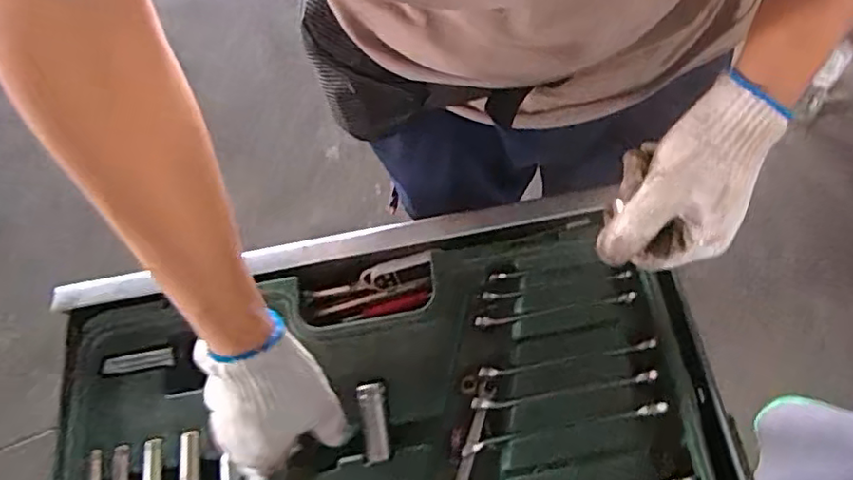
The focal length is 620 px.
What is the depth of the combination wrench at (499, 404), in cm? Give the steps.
Edges: (471, 402), (658, 379)
Actual size across the line of sight ≈ 18.3 cm
Size in pixels = sqrt((658 - 471)^2 + (402 - 379)^2) = 188 px
Depth = focal length * actual size / size in pixels = 620 * 18.3 / 188 = 60.4 cm
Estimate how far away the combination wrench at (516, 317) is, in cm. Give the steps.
Edges: (473, 323), (637, 296)
Actual size across the line of sight ≈ 16.2 cm
Size in pixels = sqrt((637 - 473)^2 + (323 - 296)^2) = 166 px
Depth = focal length * actual size / size in pixels = 620 * 16.2 / 166 = 60.5 cm
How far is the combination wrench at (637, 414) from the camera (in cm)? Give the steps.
Edges: (462, 447), (670, 407)
Actual size across the line of sight ≈ 20.3 cm
Size in pixels = sqrt((670 - 462)^2 + (447 - 407)^2) = 212 px
Depth = focal length * actual size / size in pixels = 620 * 20.3 / 212 = 59.4 cm
